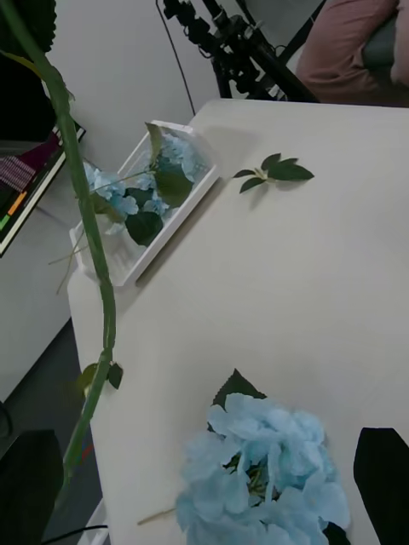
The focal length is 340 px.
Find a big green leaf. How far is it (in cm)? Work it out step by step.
Position in the image: (174, 190)
Endpoints: (159, 195), (185, 177)
Size in the image = sqrt((185 - 159)**2 + (195 - 177)**2) = 32 px
True size ~ 7.4 cm
Distance = focal length * true size / size in the image = 340 * 7.4 / 32 = 78.6 cm
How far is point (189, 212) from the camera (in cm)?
70.1
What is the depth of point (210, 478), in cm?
27.5
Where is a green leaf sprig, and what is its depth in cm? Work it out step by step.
Position in the image: (272, 169)
Endpoints: (233, 177), (300, 165)
Size in the image = sqrt((300 - 233)**2 + (177 - 165)**2) = 68 px
True size ~ 12.4 cm
Distance = focal length * true size / size in the image = 340 * 12.4 / 68 = 62.0 cm
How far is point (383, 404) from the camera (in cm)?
31.6
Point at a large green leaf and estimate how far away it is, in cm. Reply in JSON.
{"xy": [40, 20], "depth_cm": 11.6}
